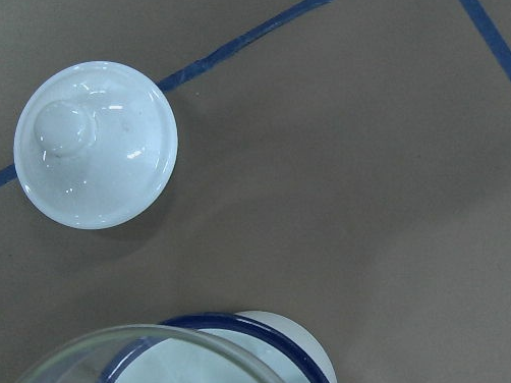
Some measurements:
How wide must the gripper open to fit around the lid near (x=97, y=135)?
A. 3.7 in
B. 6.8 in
A
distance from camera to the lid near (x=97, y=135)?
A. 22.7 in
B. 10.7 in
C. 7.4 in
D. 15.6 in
B
